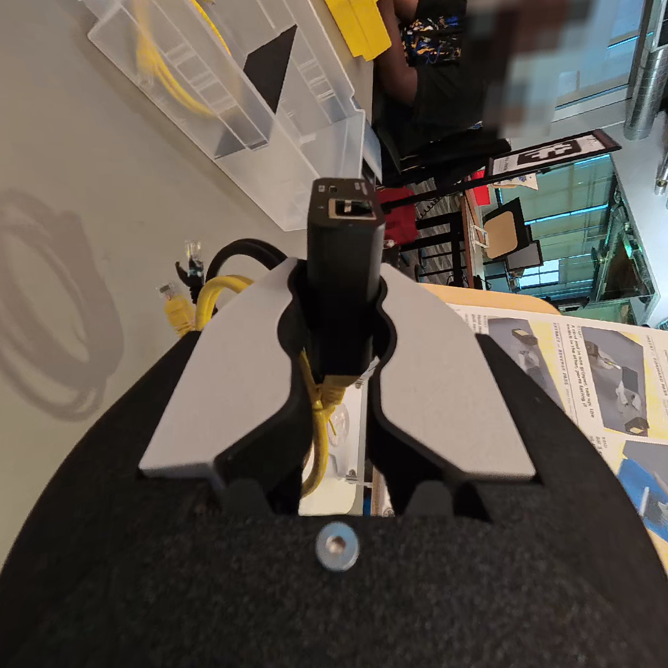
Tell me the distance from the viewpoint to the worktop seen at (4, 99). Answer: 8.5 in
distance from camera to point (297, 95)? Answer: 18.6 in
Which sits in front relative to the camera, the black switch seen at (343, 276) or point (307, 69)? Answer: the black switch seen at (343, 276)
camera to the printed sheet seen at (608, 425) distance pls Answer: 16.2 in
Point (368, 2) or point (19, 140): which one is farther away from the camera? Answer: point (368, 2)
